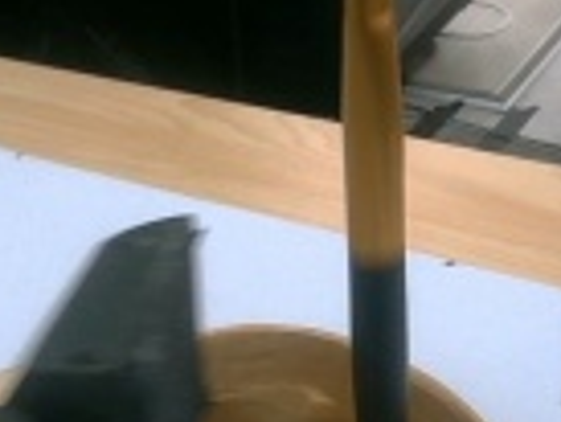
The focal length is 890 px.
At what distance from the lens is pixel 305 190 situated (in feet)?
1.25

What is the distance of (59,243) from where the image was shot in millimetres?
338

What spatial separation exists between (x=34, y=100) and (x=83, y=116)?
1.51 inches

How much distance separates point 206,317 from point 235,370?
0.408 ft

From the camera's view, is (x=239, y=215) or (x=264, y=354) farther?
(x=239, y=215)

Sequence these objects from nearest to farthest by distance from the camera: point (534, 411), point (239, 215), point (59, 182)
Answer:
1. point (534, 411)
2. point (239, 215)
3. point (59, 182)

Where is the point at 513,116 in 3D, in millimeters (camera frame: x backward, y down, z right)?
(-1753, -182, 459)

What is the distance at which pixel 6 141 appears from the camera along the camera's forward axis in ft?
1.48

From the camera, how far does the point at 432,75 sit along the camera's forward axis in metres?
1.93

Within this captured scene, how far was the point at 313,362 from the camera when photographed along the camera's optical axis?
0.17m

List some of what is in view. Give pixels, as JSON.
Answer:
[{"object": "dark-handled brush", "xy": [378, 333]}]

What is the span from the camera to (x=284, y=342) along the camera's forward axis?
0.546ft

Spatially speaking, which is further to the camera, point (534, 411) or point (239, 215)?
point (239, 215)

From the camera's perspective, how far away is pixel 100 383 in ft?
0.24

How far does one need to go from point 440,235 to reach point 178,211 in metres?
0.10

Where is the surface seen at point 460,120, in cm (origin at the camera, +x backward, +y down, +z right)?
(-177.5, -17.5, 35.8)

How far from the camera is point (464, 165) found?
0.39 meters

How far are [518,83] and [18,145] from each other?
1.56m
